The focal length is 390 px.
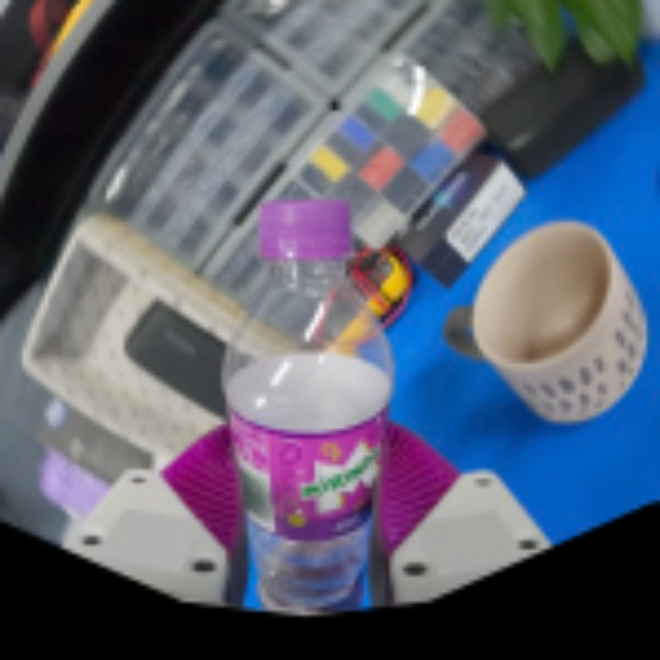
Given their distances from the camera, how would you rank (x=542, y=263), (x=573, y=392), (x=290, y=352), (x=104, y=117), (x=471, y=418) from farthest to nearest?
(x=104, y=117)
(x=471, y=418)
(x=542, y=263)
(x=573, y=392)
(x=290, y=352)

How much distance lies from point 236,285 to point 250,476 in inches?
15.98

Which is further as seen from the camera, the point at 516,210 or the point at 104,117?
the point at 104,117

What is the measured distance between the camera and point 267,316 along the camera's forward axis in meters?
0.110

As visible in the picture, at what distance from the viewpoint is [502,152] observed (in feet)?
1.133

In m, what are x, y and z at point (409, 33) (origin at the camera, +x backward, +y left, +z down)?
(-0.356, -0.104, -0.347)

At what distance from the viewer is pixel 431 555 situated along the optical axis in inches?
2.88

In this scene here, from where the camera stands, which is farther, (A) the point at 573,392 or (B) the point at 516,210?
(B) the point at 516,210

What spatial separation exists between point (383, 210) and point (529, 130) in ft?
0.597

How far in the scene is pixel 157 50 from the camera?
1.361 ft

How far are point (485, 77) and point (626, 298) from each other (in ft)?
1.310

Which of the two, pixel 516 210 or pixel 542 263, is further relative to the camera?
pixel 516 210

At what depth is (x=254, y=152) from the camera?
411mm

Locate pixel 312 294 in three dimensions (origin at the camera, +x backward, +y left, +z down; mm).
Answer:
(-110, 5, -10)

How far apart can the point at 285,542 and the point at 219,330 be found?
1.053 feet

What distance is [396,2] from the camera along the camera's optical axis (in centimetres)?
33.4

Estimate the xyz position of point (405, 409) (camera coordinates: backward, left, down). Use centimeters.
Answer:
(-35.4, -7.0, 7.6)

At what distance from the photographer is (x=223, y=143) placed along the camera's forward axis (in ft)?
1.315

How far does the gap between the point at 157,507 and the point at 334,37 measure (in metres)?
0.463

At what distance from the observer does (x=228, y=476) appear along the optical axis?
4.36 inches

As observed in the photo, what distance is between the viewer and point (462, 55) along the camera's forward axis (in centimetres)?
38.0

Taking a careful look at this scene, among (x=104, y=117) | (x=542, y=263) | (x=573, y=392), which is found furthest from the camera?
(x=104, y=117)

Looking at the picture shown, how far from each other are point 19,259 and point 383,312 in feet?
1.773
